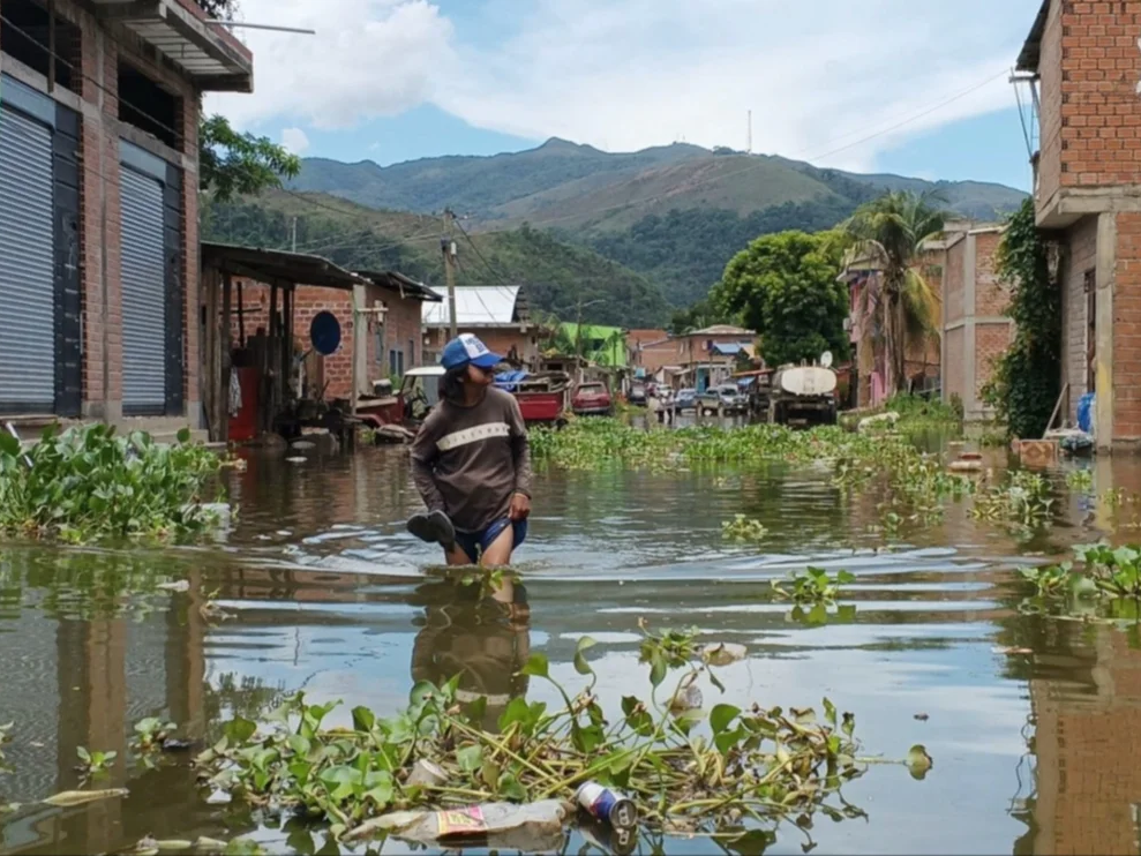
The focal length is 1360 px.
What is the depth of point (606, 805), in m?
3.459
